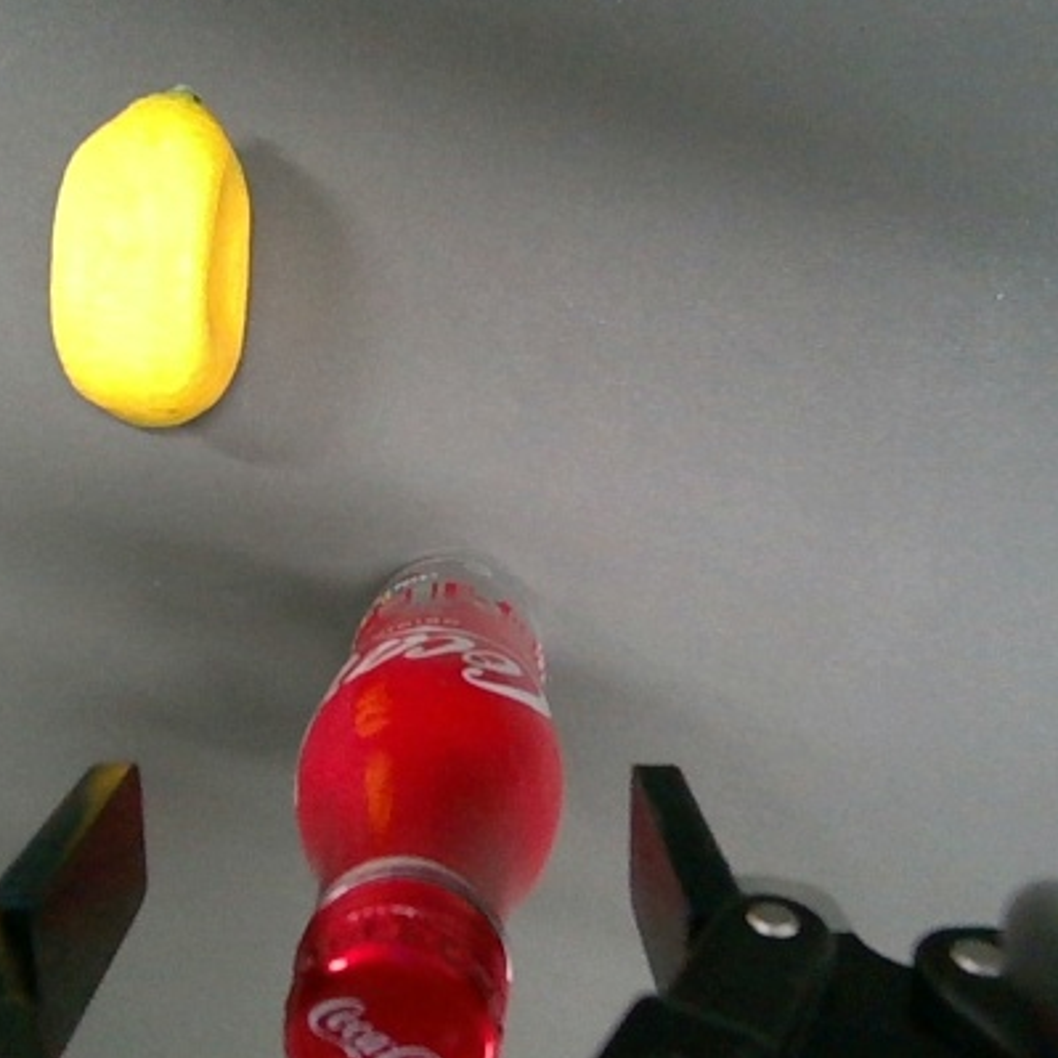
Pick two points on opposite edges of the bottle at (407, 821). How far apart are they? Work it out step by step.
True size ≈ 4.3 cm
Endpoints: (297, 816), (554, 828)
Size in pixels = √((554 − 297)² + (828 − 816)²) = 257 px
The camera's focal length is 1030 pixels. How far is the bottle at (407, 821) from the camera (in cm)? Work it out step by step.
Distance = focal length × true size / size in pixels = 1030 × 4.3 / 257 = 17.2 cm
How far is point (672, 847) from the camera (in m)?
0.114
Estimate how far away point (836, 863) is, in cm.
30.2
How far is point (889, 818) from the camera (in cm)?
30.1
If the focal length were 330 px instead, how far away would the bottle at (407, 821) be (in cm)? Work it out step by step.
Distance = focal length × true size / size in pixels = 330 × 4.3 / 257 = 5.5 cm
